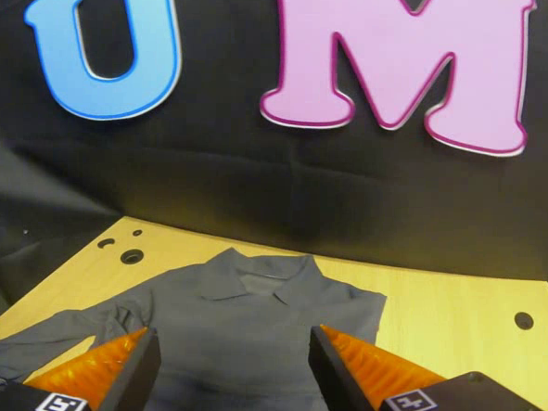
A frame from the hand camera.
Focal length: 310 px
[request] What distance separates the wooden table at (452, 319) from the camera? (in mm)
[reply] 465 mm
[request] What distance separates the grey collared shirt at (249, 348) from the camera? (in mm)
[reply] 418 mm
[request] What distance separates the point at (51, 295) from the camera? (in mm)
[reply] 467 mm
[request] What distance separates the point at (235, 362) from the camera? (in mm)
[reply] 391 mm
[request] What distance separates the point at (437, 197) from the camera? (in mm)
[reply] 427 mm
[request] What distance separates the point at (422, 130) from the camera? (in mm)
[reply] 349 mm
